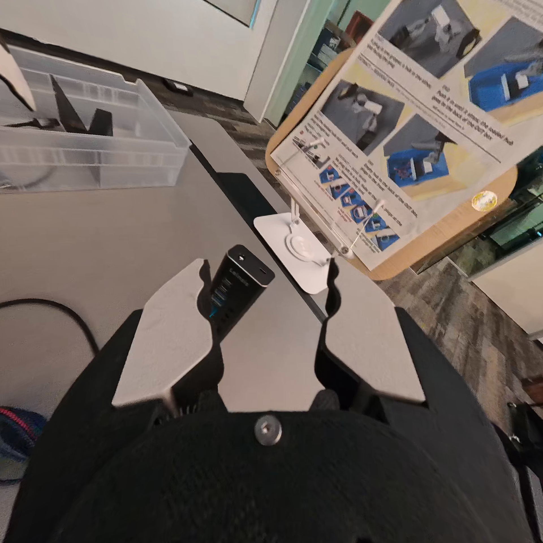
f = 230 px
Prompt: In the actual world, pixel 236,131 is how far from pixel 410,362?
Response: 3029 millimetres

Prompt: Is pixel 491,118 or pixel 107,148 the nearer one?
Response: pixel 491,118

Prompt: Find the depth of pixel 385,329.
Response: 79 millimetres

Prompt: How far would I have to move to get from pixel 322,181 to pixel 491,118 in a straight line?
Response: 216 millimetres

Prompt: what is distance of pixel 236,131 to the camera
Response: 2593 millimetres

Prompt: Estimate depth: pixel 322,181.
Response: 392 millimetres

